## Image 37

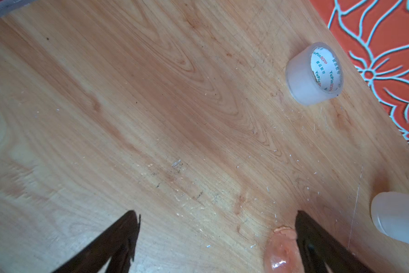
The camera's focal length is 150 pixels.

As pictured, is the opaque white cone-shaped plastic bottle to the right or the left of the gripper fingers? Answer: right
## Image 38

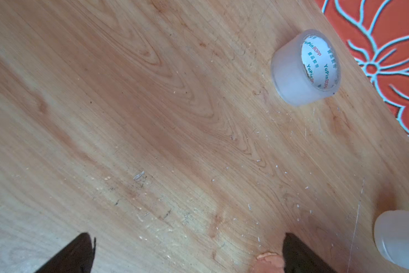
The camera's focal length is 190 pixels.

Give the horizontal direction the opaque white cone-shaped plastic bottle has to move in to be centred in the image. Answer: left
